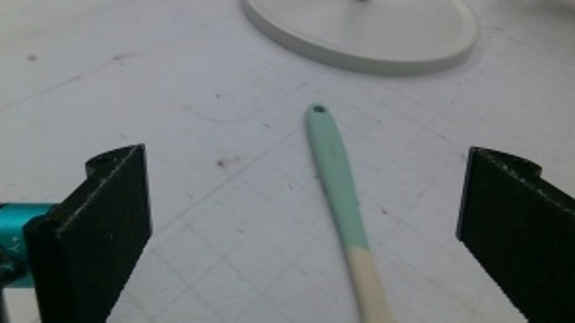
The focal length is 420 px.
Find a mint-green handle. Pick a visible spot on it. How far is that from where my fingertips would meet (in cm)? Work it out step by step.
Where the fingertips would meet: at (299, 176), depth ~ 11.4 cm
Mint-green handle: at (324, 134), depth ~ 24.5 cm
Forward = object depth - fingertip depth = 24.5 - 11.4 = 13.1 cm
Right of the fingertips ~ 2.6 cm
Down from the fingertips ~ -1.6 cm
Total distance = sqrt(forward**2 + right**2 + down**2) = sqrt(13.1**2 + 2.6**2 + (-1.6)**2) = 13.5 cm
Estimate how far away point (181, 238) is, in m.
0.19
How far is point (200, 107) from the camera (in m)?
0.26
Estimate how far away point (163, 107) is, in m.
0.26
